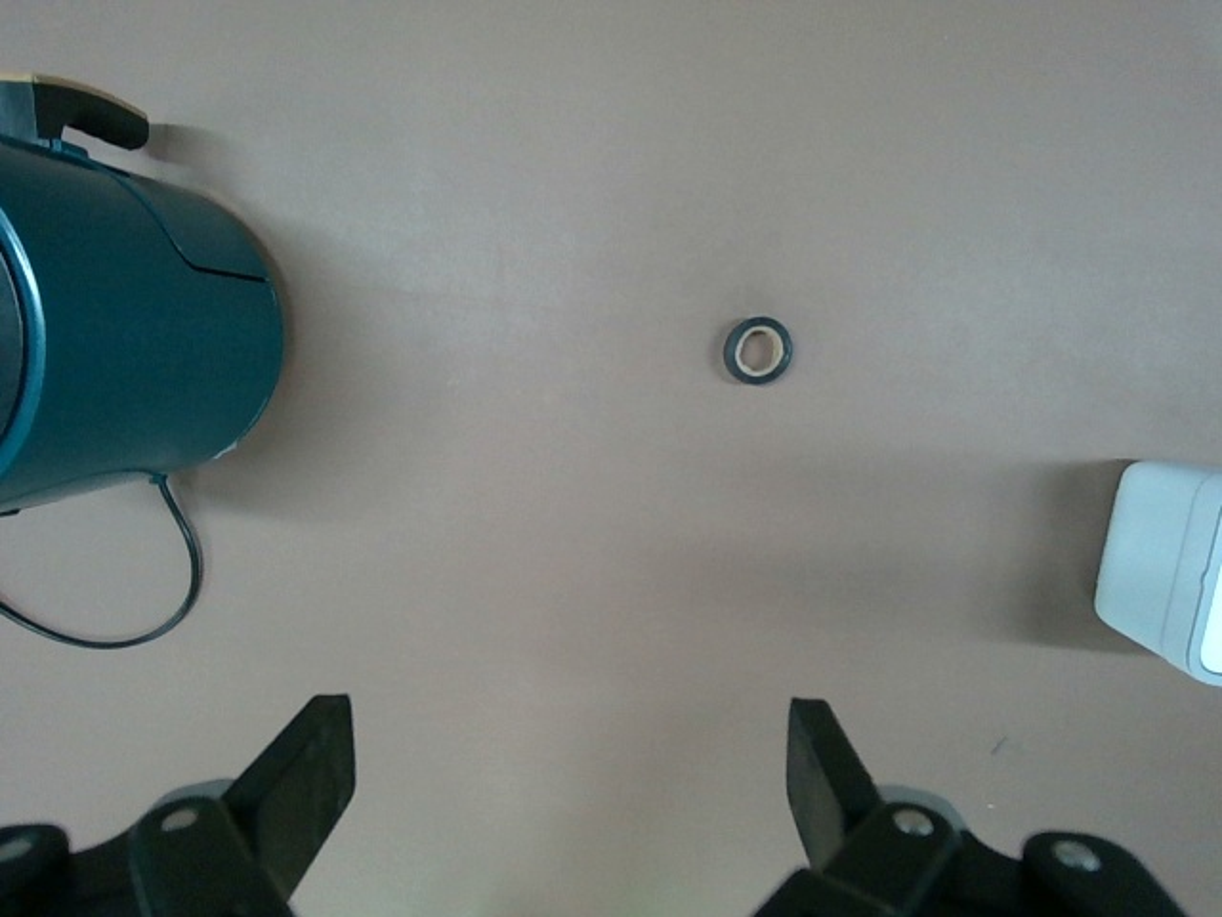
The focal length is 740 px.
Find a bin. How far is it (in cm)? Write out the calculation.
Location: (1165, 570)
Endpoints: (1158, 463), (1158, 654)
Apparent size = 654 - 463 = 191 px
Physical size ≈ 14.4 cm
Distance from the camera = focal length × physical size / apparent size = 740 × 14.4 / 191 = 55.8 cm
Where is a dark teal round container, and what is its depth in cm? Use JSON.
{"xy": [115, 344], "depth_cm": 39.9}
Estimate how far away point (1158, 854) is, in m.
0.660
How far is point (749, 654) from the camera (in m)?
0.638
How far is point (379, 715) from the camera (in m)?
0.650
